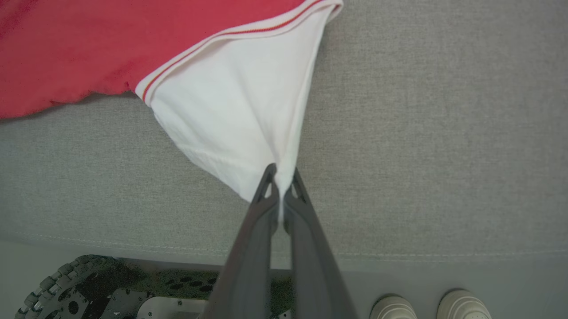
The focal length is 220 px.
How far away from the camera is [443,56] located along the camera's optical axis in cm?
16.7

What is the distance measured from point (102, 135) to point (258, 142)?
15.5cm

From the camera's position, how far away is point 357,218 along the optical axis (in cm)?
16.9

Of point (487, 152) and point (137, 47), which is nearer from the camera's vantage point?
point (487, 152)

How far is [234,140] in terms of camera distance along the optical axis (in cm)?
14.6

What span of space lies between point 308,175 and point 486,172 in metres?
0.134

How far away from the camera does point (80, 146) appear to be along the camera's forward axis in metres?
0.194

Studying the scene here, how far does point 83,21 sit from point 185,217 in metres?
0.202

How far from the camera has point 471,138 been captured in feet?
0.527

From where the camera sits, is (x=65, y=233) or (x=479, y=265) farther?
(x=65, y=233)

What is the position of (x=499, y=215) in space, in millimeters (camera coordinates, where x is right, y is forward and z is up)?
(165, 159, -46)

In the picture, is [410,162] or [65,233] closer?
[410,162]

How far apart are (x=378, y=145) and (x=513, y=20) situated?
0.157 meters

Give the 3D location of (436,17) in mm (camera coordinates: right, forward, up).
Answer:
(125, 171, 112)

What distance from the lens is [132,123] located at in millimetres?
188

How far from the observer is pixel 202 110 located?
0.506 ft

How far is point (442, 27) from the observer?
6.68 inches

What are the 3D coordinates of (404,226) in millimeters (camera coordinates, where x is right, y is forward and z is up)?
(94, 166, -54)

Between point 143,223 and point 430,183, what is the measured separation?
0.237 meters

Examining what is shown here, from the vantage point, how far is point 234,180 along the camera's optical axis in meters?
0.141

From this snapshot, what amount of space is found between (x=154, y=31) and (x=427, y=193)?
25.7cm
